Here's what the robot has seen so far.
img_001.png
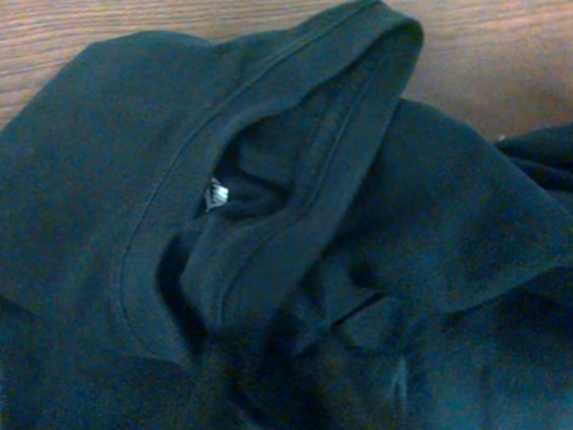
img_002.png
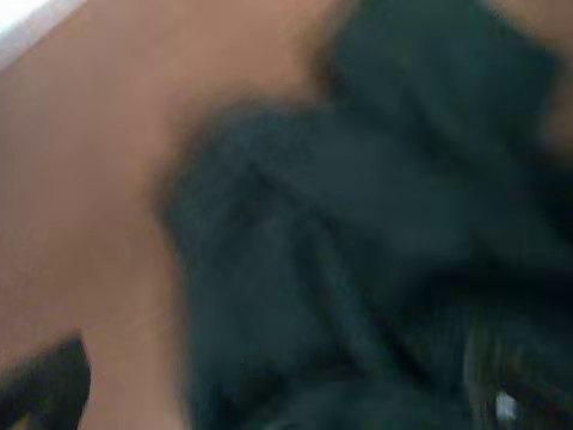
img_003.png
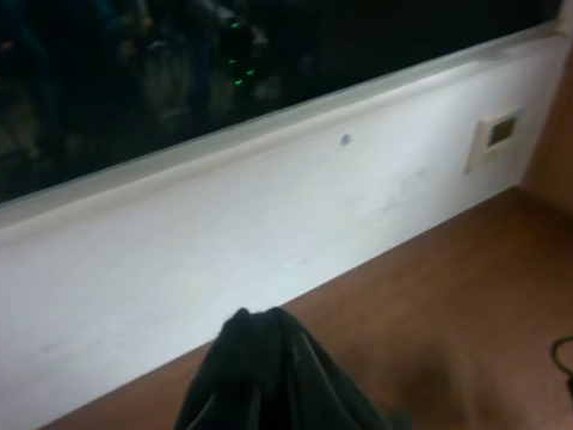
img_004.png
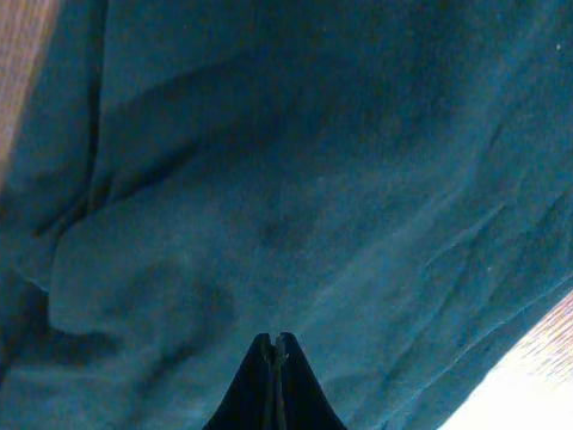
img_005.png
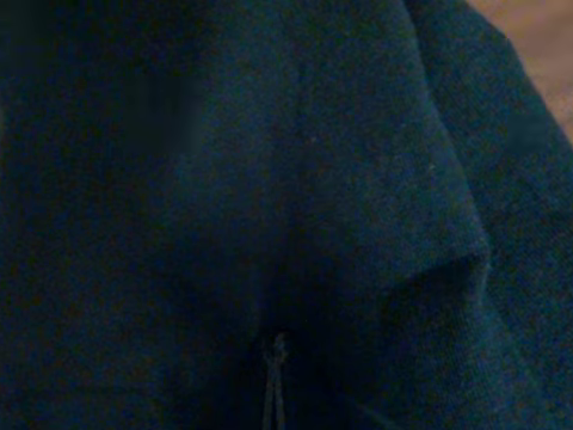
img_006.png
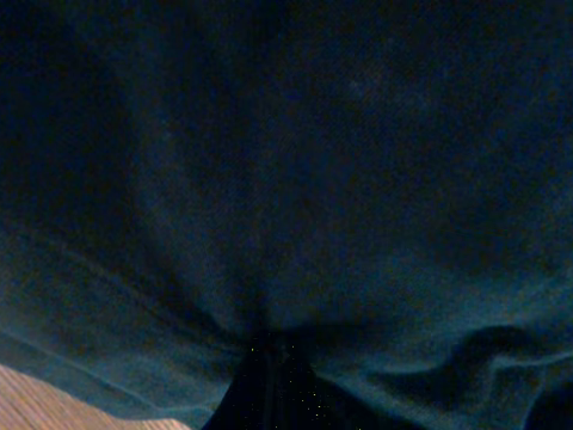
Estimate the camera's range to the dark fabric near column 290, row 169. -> 9.0 cm
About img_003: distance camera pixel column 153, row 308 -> 62.2 cm
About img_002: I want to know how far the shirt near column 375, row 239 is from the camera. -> 23.1 cm
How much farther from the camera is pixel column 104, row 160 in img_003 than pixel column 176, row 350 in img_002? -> 25.5 cm
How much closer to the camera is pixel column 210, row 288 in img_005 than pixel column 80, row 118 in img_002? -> 14.9 cm
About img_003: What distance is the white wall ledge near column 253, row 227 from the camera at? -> 63.8 cm
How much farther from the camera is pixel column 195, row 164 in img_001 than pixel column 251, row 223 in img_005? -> 2.1 cm
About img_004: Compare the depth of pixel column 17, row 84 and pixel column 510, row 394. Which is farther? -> pixel column 510, row 394
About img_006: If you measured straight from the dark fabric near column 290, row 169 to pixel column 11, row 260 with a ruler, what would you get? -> 7.4 cm
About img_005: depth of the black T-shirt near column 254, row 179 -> 10.0 cm
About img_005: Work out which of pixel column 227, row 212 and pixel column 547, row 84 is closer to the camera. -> pixel column 547, row 84
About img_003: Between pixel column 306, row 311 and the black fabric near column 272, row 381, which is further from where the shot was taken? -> pixel column 306, row 311
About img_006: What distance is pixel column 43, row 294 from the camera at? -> 9.7 cm
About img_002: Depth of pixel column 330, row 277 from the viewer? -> 23.6 cm
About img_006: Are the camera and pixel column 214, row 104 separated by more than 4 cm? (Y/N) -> Y
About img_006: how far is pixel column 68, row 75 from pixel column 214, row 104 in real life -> 3.3 cm
